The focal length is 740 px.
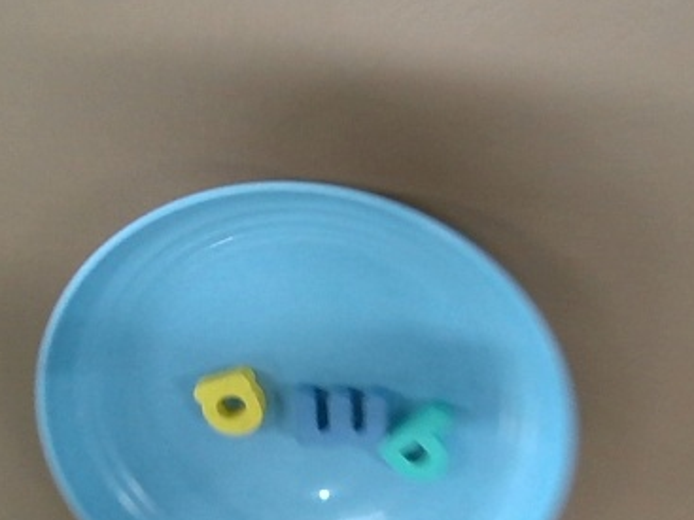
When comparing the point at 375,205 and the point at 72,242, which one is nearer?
the point at 375,205

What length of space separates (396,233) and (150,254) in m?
0.086

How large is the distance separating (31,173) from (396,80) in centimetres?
13.5

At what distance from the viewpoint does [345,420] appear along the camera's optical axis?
28.1cm

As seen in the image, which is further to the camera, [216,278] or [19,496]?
[19,496]

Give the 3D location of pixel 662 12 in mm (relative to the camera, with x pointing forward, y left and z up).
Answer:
(234, -99, 77)

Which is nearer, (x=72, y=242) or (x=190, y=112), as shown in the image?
(x=190, y=112)

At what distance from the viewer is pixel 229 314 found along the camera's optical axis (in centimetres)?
27.6

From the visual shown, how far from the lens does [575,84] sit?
24.4 cm

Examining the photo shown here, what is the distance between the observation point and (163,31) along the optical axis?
9.81 inches

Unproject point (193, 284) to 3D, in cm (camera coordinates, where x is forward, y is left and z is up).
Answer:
(27.1, 5.6, -1.0)

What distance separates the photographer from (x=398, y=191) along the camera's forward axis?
260 millimetres

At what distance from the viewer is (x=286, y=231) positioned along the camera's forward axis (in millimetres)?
260

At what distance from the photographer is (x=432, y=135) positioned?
0.253 metres

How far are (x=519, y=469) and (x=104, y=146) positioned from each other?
19.5cm

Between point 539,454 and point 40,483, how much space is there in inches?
8.46

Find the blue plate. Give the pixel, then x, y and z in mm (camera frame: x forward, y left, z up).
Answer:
(148, 511), at (299, 83, -105)

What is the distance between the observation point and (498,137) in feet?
0.825
